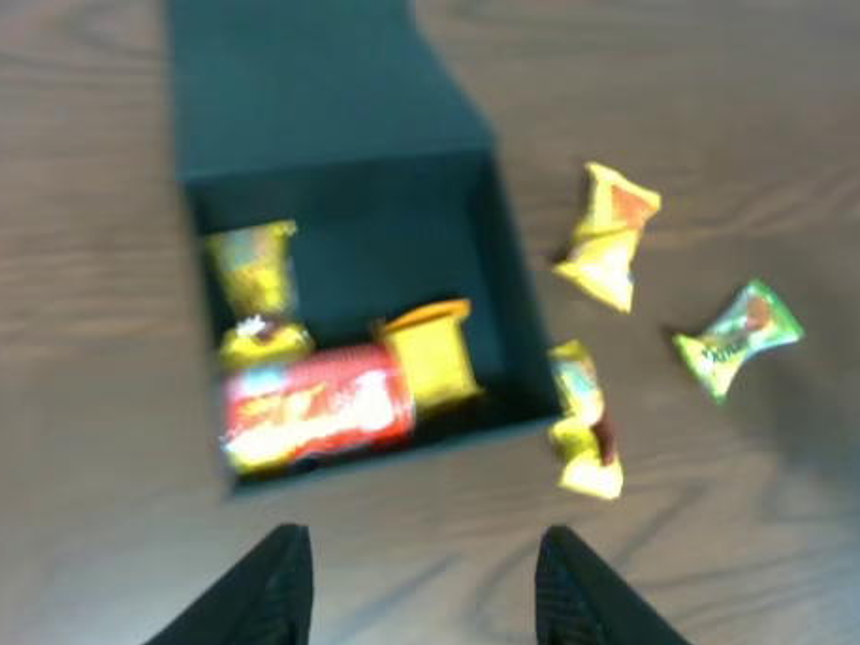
Give your best guess for how wide the red crisp can at pixel (322, 405) is. Give it in centimetres.
Answer: 5 cm
Along whichever side is longest, how long is the red crisp can at pixel (322, 405), in centimetres?
Answer: 10 cm
